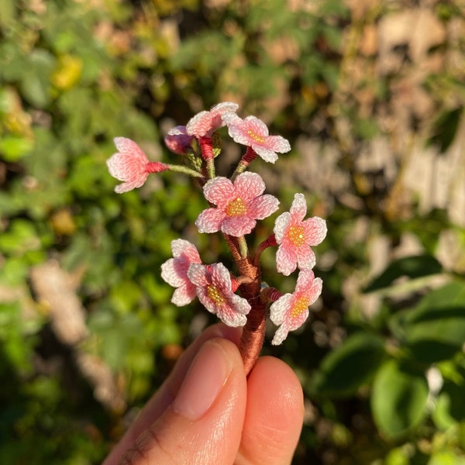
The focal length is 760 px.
**Question:** Can you tell how far the miniature flower stem located at (256,306) is from the camera?
**Answer:** 16.6 cm

**Question:** Would the pink crocheted flower located at (297,237) be farther from the viewpoint than the spot at pixel (214,397)? (Y/N)
**Answer:** N

**Question:** Taking the spot at pixel (198,272) as the closer one, how much farther is the spot at pixel (461,297)?
**Answer:** 6.2 cm

**Question:** Depth to the handmade floral accessory, please.
**Answer:** 15.2 cm

**Question:** The spot at pixel (256,318) — depth?
**Answer:** 16.8 cm

**Question:** Can you measure the handmade floral accessory located at (232,225) to the miniature flower stem located at (256,306)?
**Answer:** 2.3 cm

